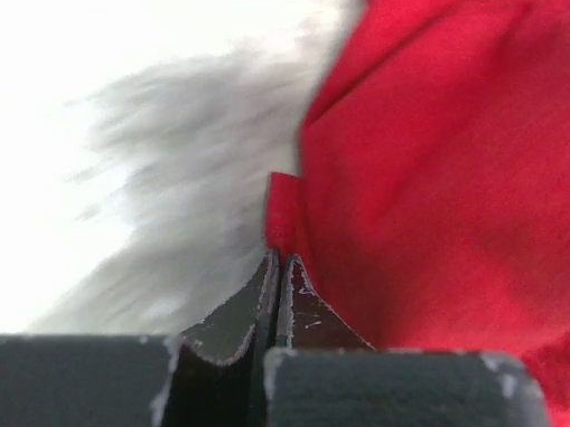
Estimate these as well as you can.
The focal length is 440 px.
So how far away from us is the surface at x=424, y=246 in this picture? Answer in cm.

12.8 centimeters

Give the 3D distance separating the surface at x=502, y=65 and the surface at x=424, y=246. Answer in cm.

6.5 centimeters

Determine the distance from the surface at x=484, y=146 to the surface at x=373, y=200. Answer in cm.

3.7 centimeters

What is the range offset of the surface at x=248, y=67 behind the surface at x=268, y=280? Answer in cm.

2.5 centimeters

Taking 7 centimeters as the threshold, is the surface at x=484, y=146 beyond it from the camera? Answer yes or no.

yes

